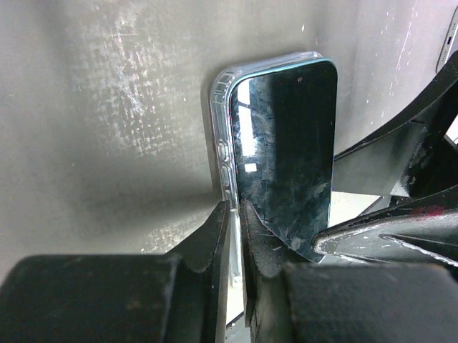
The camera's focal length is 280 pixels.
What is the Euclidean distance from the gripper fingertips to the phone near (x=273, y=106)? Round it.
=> Estimated at 2 in.
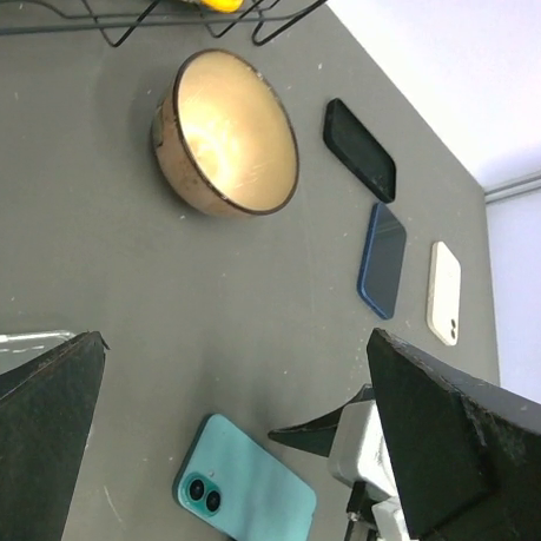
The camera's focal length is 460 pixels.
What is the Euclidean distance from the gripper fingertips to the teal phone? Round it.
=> Estimated at 10 in.
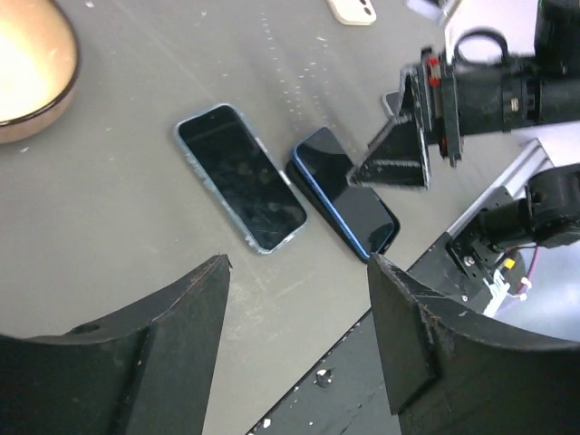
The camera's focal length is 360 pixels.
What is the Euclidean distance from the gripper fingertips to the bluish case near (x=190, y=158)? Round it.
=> Estimated at 8 in.
